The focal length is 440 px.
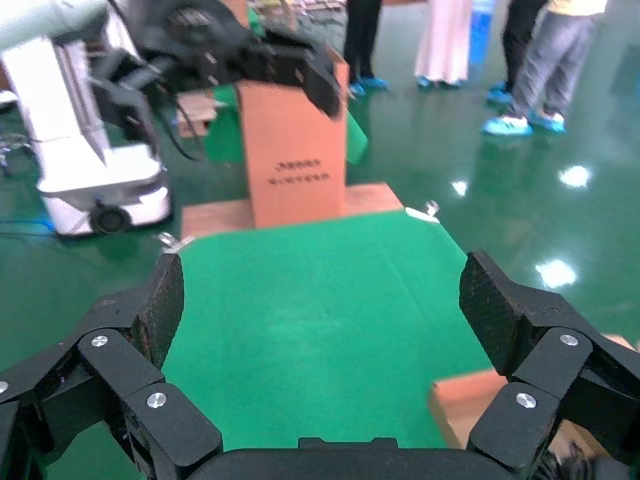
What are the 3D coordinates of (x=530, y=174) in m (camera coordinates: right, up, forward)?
(1.089, 0.339, 2.321)

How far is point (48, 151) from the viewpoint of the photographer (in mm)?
1694

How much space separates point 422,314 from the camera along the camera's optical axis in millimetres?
747

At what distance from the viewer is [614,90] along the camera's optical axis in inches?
131.81

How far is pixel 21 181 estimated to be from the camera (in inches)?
92.88

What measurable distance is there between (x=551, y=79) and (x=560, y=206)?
39.62 inches

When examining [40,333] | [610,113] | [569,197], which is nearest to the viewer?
[40,333]

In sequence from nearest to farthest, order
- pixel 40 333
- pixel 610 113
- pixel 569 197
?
pixel 40 333
pixel 569 197
pixel 610 113

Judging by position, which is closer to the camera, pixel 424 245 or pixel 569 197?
pixel 424 245

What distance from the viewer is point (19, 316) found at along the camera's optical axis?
1.512m

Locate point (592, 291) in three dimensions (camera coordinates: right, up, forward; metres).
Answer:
(0.974, -0.185, 1.605)

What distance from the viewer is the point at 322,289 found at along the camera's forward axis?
79.4 cm

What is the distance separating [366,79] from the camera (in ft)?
11.407

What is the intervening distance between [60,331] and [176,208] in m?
0.792

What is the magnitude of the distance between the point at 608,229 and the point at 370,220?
1.456 m

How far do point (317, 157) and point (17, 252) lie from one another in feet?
4.514

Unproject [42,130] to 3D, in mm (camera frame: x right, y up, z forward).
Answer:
(-1092, 431, 1651)

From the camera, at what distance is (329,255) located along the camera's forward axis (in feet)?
2.889

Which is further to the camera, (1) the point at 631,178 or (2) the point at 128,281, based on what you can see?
(1) the point at 631,178

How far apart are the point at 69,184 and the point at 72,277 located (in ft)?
1.314

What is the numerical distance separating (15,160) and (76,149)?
124.7cm

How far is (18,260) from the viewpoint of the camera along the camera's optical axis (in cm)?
177.6

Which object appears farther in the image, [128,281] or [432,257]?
[128,281]
